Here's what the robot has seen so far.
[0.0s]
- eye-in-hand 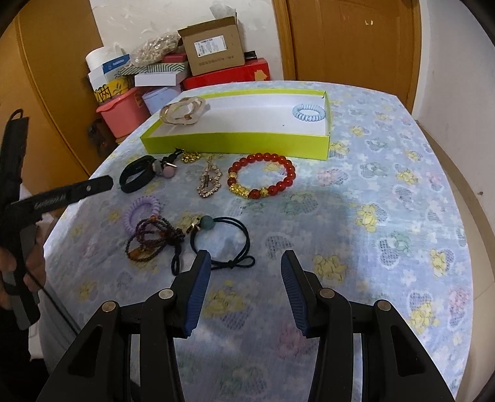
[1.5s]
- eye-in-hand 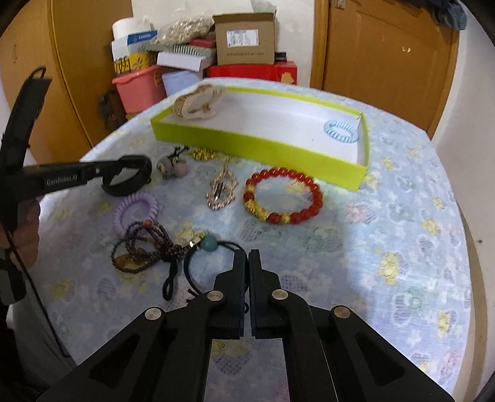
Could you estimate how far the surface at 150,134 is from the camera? 276 millimetres
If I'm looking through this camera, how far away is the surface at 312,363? 40 millimetres
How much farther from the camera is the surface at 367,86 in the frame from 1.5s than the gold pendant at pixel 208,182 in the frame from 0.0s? 541 millimetres
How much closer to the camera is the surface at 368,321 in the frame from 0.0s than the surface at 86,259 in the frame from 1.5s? 78 millimetres
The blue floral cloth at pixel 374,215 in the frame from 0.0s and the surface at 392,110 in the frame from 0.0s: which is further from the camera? the surface at 392,110 in the frame from 0.0s
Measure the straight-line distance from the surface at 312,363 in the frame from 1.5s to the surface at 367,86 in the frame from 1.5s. 1134 millimetres
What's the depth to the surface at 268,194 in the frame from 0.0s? 194 millimetres
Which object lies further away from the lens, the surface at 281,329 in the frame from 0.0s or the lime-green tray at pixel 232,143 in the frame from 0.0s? the lime-green tray at pixel 232,143 in the frame from 0.0s
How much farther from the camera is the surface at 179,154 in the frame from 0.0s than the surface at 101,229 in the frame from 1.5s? 102 millimetres
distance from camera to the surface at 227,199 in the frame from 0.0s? 200 millimetres
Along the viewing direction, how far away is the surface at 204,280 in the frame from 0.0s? 95 millimetres
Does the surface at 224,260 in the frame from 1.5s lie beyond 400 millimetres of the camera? no
